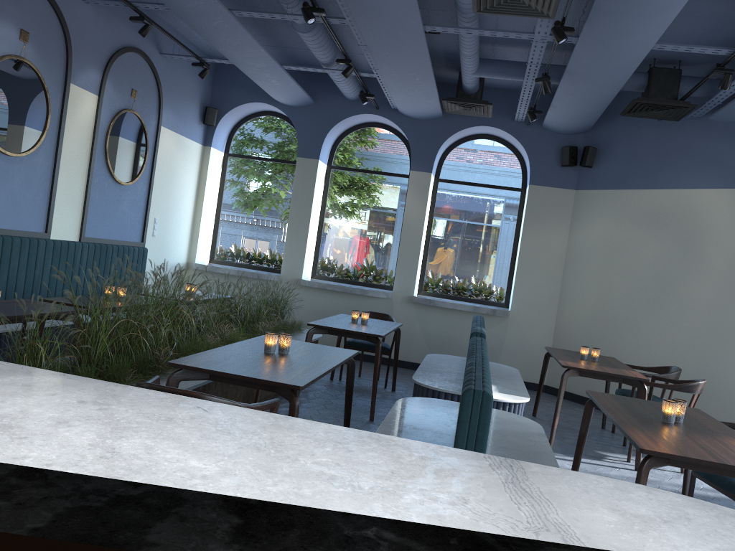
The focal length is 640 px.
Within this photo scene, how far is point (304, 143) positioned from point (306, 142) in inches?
0.9

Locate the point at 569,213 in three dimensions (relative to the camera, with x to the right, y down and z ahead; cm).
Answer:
(264, -81, 831)

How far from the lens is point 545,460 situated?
11.4ft

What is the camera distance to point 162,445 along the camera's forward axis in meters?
0.88

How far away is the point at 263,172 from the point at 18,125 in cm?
425

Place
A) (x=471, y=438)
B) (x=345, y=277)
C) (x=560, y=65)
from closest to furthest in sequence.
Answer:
(x=471, y=438)
(x=560, y=65)
(x=345, y=277)

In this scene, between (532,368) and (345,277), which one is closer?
(532,368)

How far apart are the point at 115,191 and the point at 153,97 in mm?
1338

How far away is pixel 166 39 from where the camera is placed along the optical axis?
25.5 ft

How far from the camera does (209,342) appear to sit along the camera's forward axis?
4.85 m

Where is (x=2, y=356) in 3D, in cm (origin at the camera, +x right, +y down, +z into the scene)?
(-289, 64, 503)

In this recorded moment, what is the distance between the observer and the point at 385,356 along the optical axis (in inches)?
343

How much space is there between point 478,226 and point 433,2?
364 cm

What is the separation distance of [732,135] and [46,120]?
22.6 ft

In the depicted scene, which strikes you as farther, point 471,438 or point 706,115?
point 706,115

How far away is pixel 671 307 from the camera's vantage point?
708 cm

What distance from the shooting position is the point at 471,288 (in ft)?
29.6

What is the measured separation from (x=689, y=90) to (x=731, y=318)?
7.90 ft

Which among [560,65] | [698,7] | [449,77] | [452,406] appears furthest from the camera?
[449,77]

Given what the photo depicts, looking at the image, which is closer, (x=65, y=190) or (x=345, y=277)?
(x=65, y=190)

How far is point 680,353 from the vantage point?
22.8ft

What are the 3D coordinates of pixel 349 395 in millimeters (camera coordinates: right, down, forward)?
(-122, 834, 4416)

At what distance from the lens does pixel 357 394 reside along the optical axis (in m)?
6.59
